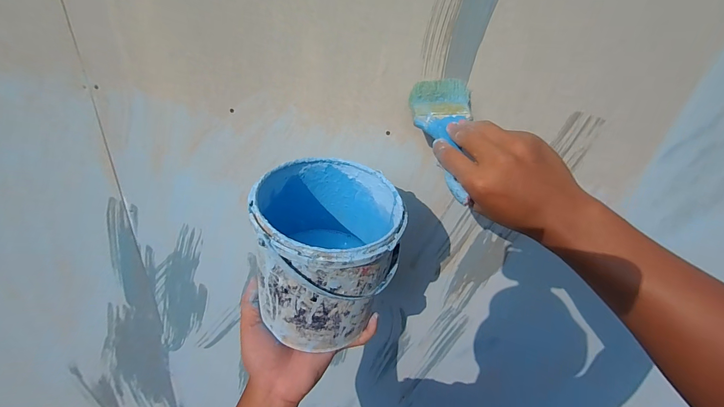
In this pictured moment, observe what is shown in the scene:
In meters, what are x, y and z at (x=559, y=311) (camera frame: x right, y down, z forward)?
(0.388, 0.213, 0.637)

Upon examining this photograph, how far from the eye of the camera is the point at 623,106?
1.314ft

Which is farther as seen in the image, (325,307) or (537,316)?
(537,316)

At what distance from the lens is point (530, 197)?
27.7 cm

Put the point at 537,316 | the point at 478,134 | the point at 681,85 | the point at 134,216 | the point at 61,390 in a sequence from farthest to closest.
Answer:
1. the point at 61,390
2. the point at 537,316
3. the point at 134,216
4. the point at 681,85
5. the point at 478,134

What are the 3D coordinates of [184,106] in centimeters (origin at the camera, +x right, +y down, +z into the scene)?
(-25.7, -14.0, 46.9)

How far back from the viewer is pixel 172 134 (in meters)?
0.493

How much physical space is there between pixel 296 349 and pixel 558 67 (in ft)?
1.478

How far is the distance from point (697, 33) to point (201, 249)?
765 millimetres

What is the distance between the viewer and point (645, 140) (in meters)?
0.420

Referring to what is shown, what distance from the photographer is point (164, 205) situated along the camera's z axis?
1.856 ft

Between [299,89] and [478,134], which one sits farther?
[299,89]

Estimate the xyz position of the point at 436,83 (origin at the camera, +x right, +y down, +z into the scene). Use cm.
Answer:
(9.4, -15.1, 40.8)

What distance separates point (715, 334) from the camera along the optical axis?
0.219 metres

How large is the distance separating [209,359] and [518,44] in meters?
0.986

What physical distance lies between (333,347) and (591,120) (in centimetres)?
42.8

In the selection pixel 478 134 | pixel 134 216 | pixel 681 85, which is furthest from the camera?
pixel 134 216

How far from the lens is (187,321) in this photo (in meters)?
0.724

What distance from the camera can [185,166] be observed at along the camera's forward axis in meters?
0.519

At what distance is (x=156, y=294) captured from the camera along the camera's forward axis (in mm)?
686

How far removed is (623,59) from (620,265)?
0.268 meters

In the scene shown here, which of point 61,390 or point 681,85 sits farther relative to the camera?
point 61,390

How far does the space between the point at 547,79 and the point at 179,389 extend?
110.0 centimetres
